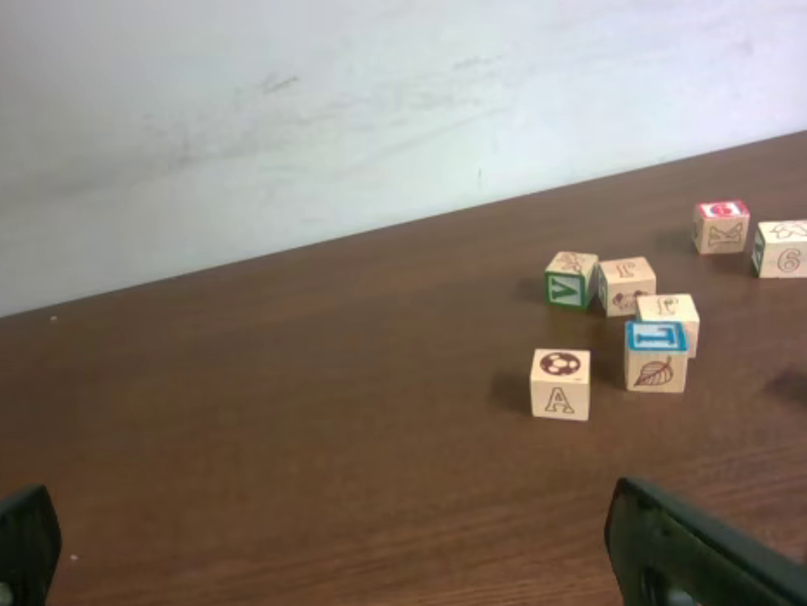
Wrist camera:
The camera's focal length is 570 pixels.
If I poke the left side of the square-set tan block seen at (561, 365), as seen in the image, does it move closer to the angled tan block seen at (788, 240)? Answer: Yes
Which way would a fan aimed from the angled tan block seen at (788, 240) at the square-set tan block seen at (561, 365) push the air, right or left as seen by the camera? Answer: Left
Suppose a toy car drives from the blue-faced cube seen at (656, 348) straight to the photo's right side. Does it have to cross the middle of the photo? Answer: No
